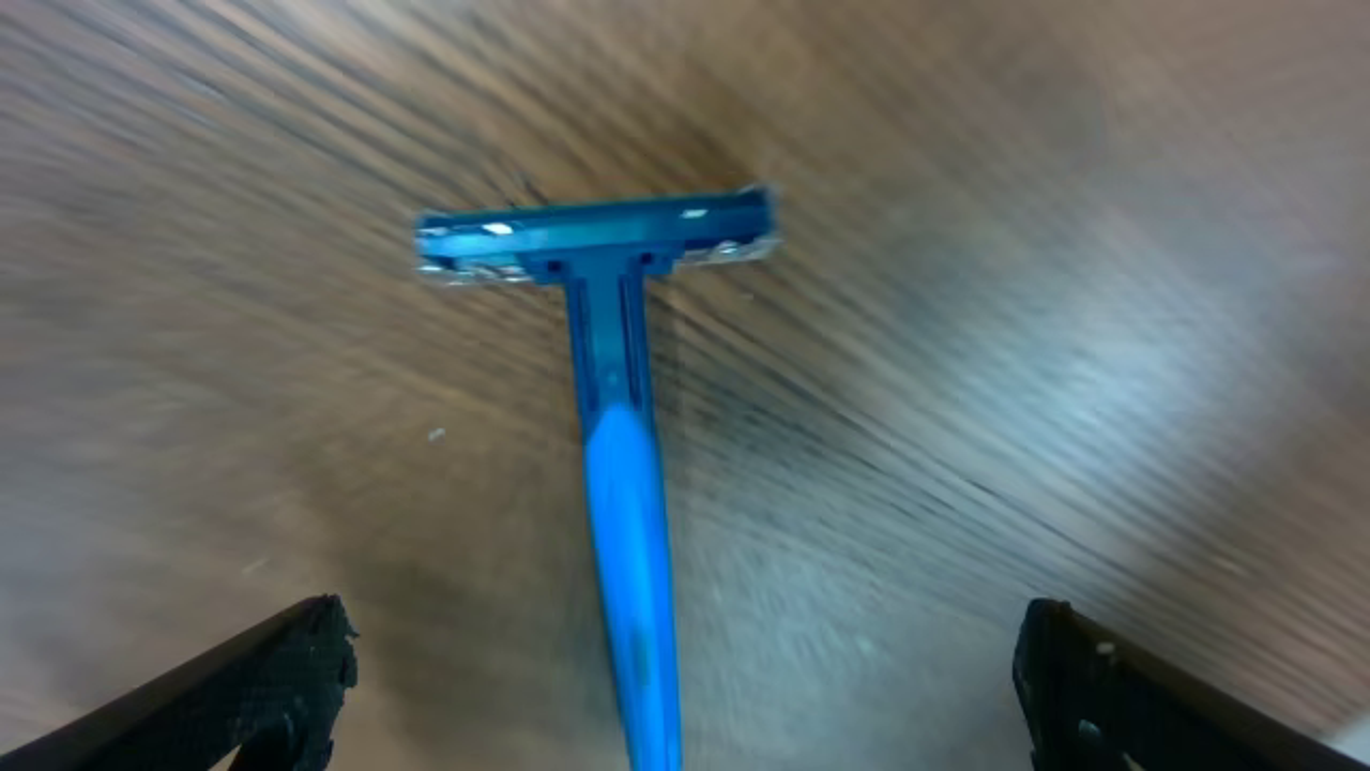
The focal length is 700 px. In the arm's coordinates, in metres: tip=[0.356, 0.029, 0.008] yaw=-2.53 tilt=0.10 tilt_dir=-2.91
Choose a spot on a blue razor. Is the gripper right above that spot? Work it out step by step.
Blue razor: at (591, 247)
Where the gripper would land: (672, 581)
Offset right in the picture ≈ -0.010 m
Offset up in the picture ≈ 0.051 m
Picture right, in the arm's axes = (cos(yaw), sin(yaw)) = (cos(-2.53), sin(-2.53)) = (-0.819, -0.574)
Picture up, in the arm's axes = (-sin(yaw), cos(yaw)) = (0.574, -0.819)
Move = offset right * picture right + offset up * picture up = -0.010 * (-0.819, -0.574) + 0.051 * (0.574, -0.819) = (0.037, -0.036) m
Goal = tip + move = (0.356, 0.029) + (0.037, -0.036) = (0.393, -0.007) m
Distance to move = sqrt(0.037^2 + (-0.036)^2) = 0.052 m
Lined up (within 0.02 m)? 0.052 >= 0.02, so no
